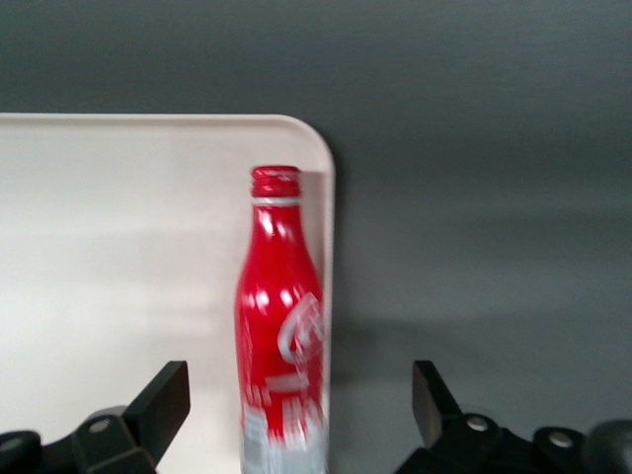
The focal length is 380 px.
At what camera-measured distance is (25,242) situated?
26.7cm

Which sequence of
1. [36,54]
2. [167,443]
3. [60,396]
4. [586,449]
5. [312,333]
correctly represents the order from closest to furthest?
[586,449] → [167,443] → [312,333] → [36,54] → [60,396]

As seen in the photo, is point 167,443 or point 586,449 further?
point 167,443

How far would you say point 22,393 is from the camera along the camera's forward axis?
0.28 meters

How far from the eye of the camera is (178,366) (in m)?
0.13

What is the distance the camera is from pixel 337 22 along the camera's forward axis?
242mm

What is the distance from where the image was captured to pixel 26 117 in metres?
0.26

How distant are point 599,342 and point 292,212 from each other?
22.7 cm

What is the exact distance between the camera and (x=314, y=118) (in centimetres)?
25.0

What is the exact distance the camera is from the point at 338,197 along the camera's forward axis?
0.838ft

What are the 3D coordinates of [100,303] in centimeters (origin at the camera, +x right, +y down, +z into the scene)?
(-15.7, 4.7, 27.0)

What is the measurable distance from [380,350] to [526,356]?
0.10 meters

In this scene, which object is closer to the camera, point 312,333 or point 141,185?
point 312,333

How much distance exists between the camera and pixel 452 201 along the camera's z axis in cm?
25.2

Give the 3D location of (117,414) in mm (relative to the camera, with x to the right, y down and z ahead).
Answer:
(-58, 51, 108)

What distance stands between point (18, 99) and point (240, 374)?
238 millimetres

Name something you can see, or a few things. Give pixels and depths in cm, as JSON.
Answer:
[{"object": "bottle", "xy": [281, 306], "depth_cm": 21.1}, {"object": "tray", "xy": [119, 247], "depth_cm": 26.4}]

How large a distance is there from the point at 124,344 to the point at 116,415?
18.9cm
